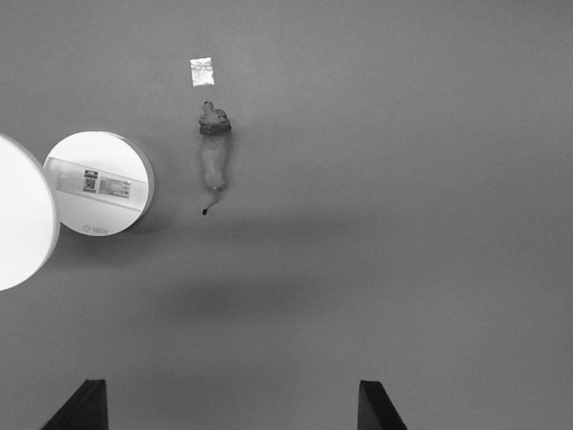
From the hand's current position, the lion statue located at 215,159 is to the left.
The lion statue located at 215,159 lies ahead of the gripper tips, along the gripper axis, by 308 millimetres.
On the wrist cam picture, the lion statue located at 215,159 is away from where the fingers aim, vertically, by 112 millimetres up.
